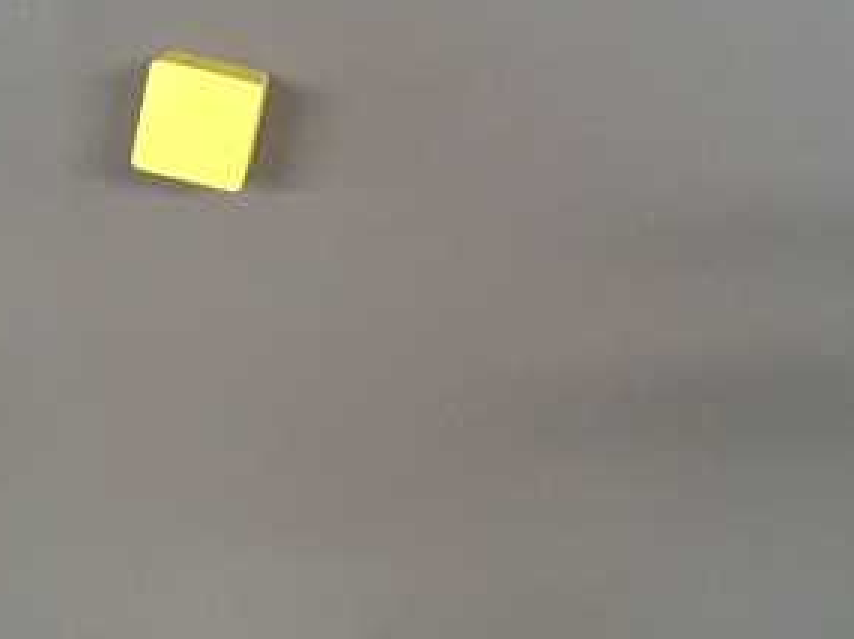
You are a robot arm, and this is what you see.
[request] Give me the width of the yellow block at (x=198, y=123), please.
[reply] Roughly 52 mm.
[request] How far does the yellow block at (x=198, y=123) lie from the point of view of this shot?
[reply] Roughly 508 mm.
